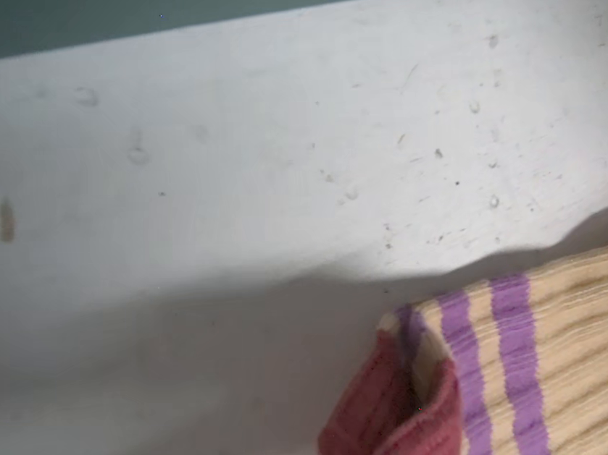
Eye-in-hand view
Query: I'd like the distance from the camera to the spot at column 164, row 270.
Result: Approximately 4.9 inches
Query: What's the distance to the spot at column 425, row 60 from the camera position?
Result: Approximately 5.7 inches
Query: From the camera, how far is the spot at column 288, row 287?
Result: Approximately 5.2 inches
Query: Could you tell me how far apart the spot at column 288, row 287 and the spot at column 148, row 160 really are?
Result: Approximately 1.6 inches
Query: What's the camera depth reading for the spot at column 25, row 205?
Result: Approximately 4.7 inches
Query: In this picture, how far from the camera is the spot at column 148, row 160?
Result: Approximately 4.9 inches
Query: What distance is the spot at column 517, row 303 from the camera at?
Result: Approximately 5.5 inches
